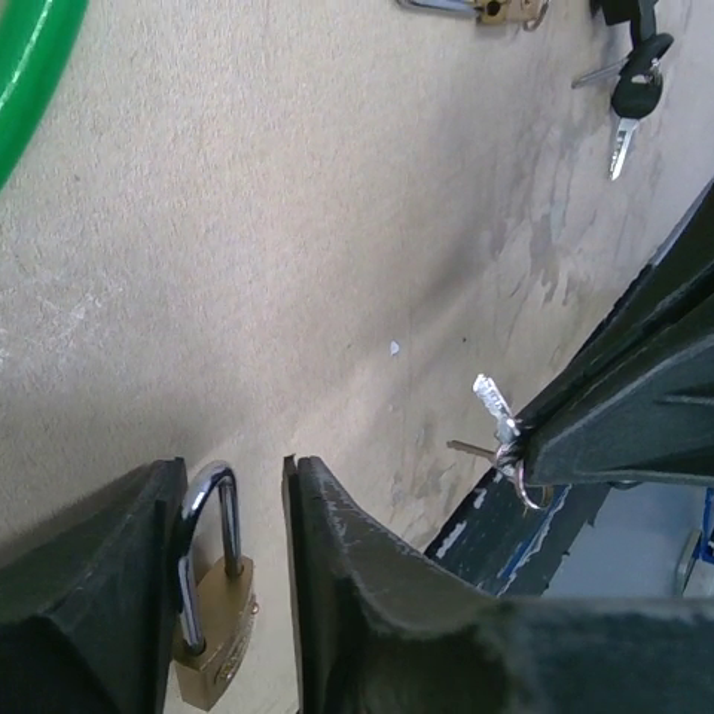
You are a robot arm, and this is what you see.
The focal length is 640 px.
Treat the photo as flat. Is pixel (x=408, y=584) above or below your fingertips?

below

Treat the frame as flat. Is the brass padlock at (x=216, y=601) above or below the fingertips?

below

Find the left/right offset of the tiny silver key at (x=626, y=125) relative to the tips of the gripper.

right: 20.3 centimeters

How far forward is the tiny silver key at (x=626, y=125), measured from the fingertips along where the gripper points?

around 24.8 centimeters

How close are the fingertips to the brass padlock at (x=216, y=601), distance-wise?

around 3.3 centimeters

